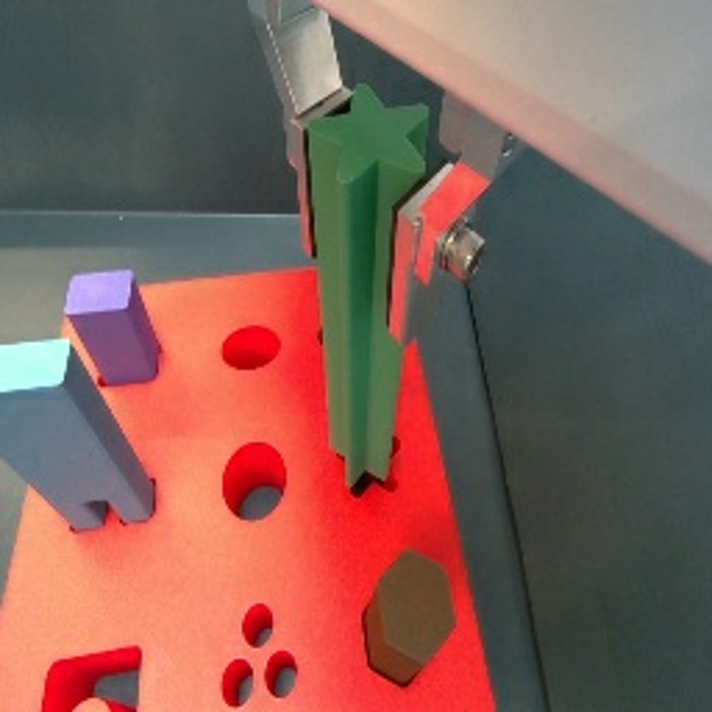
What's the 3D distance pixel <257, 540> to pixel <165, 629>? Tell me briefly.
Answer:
Around 52 mm, point to point.
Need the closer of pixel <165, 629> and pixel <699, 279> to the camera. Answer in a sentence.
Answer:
Pixel <165, 629> is closer.
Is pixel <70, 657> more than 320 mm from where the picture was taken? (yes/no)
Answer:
No
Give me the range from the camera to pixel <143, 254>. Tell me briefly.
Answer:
375 mm from the camera.
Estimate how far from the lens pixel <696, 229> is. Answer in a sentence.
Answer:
Its depth is about 63 mm.
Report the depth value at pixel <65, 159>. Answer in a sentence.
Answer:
I'd say 371 mm.
